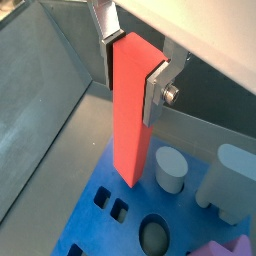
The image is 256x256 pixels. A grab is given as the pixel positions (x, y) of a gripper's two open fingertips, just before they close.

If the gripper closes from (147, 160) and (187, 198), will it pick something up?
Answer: No

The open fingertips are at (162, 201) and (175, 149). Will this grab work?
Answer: Yes

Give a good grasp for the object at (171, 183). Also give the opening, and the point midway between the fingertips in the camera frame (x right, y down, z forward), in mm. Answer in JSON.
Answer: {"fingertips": [[153, 200], [164, 142]], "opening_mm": 73, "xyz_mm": [51, 47, 236]}

